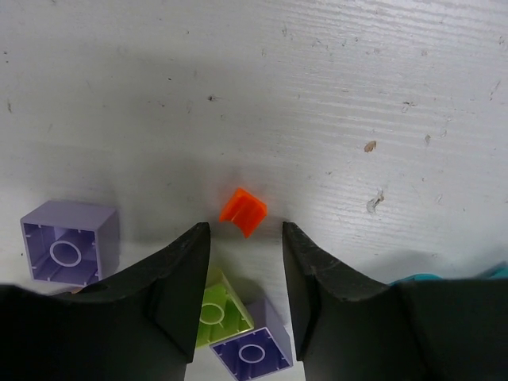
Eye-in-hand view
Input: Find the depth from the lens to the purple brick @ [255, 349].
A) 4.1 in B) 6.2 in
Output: B) 6.2 in
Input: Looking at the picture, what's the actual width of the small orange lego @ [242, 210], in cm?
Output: 1.8 cm
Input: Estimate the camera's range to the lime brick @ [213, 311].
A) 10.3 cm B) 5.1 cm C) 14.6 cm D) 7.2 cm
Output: C) 14.6 cm
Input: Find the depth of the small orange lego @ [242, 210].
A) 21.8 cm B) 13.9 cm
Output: B) 13.9 cm
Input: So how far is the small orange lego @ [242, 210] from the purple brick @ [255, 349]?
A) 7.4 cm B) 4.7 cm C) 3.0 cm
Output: A) 7.4 cm
